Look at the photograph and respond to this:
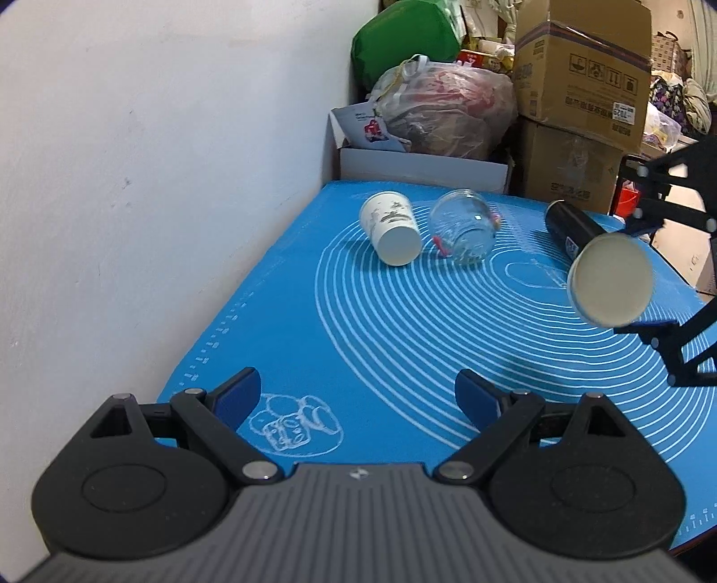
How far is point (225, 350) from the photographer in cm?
25.7

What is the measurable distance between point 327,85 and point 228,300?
0.508 meters

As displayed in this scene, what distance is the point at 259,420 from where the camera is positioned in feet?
0.669

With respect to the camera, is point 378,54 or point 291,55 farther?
point 378,54

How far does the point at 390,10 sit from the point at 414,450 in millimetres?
920

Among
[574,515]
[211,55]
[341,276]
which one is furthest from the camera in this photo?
[341,276]

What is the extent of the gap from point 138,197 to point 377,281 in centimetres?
24.3

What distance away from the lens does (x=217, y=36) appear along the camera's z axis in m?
0.233

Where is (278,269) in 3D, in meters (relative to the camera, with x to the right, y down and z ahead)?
(-0.092, -0.024, 0.366)

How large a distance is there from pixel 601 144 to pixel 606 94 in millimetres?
146

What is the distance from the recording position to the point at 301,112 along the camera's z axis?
0.485m

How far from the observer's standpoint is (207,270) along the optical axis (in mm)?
307

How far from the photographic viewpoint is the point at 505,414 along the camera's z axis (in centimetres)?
8.1

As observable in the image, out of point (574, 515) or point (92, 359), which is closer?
point (574, 515)

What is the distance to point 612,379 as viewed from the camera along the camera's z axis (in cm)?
22.6

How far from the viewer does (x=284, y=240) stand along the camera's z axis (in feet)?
1.421

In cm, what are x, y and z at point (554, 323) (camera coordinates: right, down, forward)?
(19.2, 3.2, 29.3)
